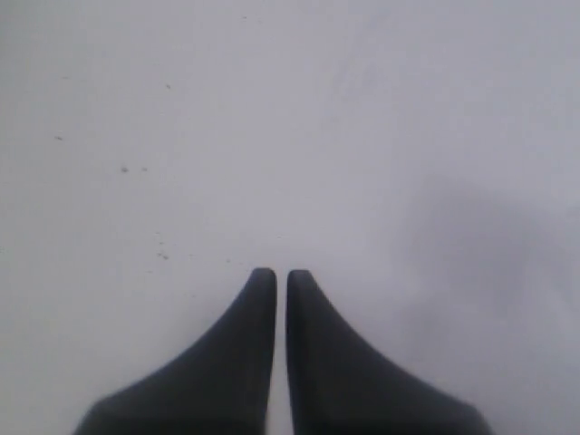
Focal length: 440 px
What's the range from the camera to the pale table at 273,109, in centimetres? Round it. 64
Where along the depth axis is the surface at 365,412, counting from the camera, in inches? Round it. 2
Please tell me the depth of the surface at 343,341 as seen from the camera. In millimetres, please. 82
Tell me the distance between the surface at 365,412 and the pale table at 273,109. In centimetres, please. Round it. 60
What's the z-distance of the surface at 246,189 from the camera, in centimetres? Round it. 63
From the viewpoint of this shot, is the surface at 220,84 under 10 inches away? no
